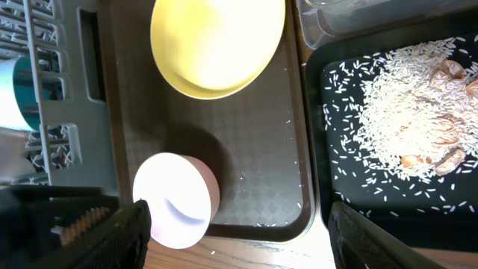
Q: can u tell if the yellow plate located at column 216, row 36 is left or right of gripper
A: Left!
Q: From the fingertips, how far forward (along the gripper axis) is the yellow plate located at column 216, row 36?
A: About 258 mm, forward only.
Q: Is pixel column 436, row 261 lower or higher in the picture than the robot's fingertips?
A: In the picture, pixel column 436, row 261 appears lower than the robot's fingertips.
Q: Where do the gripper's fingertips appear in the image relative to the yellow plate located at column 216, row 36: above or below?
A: The gripper's fingertips appear below the yellow plate located at column 216, row 36 in the image.
